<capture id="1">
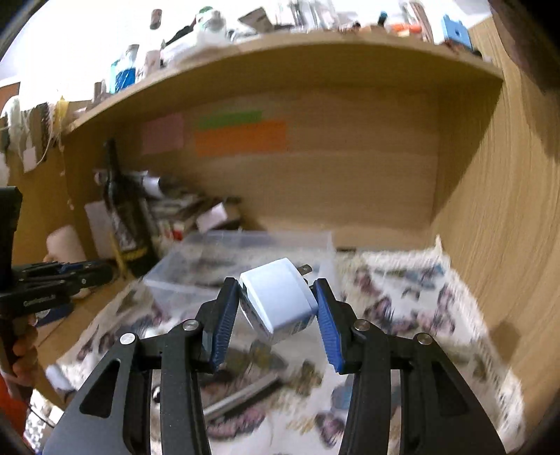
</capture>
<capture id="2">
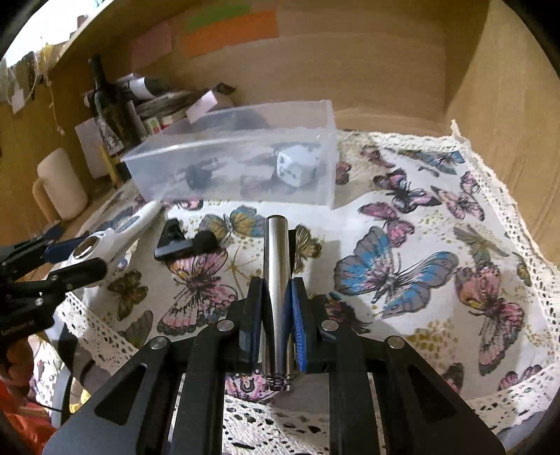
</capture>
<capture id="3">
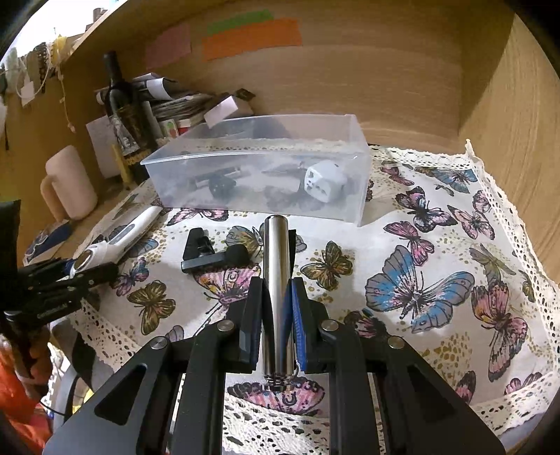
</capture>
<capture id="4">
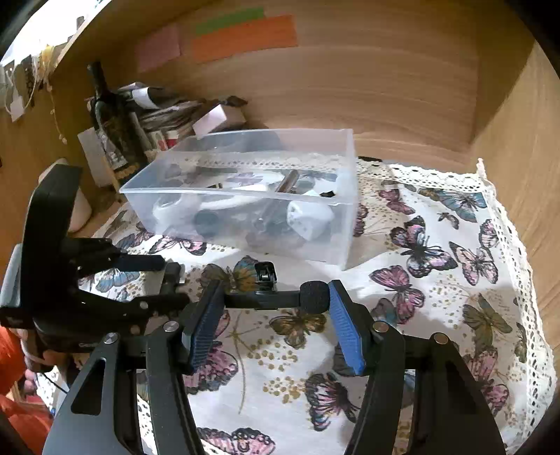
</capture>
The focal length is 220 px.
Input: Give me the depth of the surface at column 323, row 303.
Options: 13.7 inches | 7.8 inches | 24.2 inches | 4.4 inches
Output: 4.4 inches
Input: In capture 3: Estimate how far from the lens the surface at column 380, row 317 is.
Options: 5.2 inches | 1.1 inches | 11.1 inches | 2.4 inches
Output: 5.2 inches
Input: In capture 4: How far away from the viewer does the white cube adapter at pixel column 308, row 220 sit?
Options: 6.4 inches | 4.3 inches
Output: 6.4 inches
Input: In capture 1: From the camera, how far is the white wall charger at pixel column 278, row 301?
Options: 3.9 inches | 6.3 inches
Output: 3.9 inches
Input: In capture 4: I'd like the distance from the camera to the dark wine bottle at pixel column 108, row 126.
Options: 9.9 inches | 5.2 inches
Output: 9.9 inches
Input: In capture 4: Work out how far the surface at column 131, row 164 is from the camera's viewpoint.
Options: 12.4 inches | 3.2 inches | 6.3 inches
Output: 12.4 inches
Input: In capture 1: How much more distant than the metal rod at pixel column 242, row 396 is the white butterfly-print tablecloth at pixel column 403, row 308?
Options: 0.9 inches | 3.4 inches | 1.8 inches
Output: 3.4 inches
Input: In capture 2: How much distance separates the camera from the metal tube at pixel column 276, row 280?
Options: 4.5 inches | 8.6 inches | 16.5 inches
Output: 4.5 inches
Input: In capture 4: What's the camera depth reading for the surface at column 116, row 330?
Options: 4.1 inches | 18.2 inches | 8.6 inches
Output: 4.1 inches
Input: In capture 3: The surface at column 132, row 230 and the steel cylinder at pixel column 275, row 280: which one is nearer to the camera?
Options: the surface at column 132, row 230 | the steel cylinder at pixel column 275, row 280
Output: the steel cylinder at pixel column 275, row 280
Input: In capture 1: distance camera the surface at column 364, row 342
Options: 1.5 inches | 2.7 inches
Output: 2.7 inches
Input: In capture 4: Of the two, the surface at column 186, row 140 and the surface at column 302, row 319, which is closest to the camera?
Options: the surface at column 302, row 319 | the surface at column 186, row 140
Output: the surface at column 302, row 319
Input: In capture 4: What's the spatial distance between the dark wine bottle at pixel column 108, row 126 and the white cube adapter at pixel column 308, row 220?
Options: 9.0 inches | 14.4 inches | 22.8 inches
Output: 14.4 inches
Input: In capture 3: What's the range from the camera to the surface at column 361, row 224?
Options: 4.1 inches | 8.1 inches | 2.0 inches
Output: 8.1 inches
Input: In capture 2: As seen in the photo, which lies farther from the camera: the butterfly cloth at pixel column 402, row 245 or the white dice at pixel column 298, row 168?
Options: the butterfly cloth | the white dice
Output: the white dice
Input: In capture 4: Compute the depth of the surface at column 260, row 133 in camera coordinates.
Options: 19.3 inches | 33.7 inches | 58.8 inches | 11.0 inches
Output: 11.0 inches
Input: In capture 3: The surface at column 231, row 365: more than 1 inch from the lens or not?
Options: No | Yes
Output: Yes
